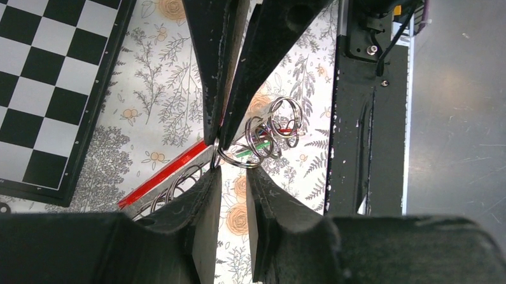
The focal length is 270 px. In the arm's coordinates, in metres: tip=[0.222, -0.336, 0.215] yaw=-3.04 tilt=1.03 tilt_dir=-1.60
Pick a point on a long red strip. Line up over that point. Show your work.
Long red strip: pixel (191, 153)
Going straight down, the gripper lands at: (203, 171)
Gap right in the image ≈ -0.014 m
Gap up in the image ≈ 0.022 m
Image right, in the arm's axes = (cos(yaw), sin(yaw)) = (cos(-3.04), sin(-3.04)) = (-0.995, -0.101)
Image up, in the arm's axes = (-sin(yaw), cos(yaw)) = (0.101, -0.995)
Move = gap right × image right + gap up × image up = -0.014 × (-0.995, -0.101) + 0.022 × (0.101, -0.995) = (0.016, -0.020) m
Target = tip + move = (0.222, -0.336) + (0.016, -0.020) = (0.238, -0.356) m
Length of the move = √(0.016² + (-0.020)²) = 0.026 m
Lined up before the move (within 0.02 m)? 0.026 ≥ 0.02, so no
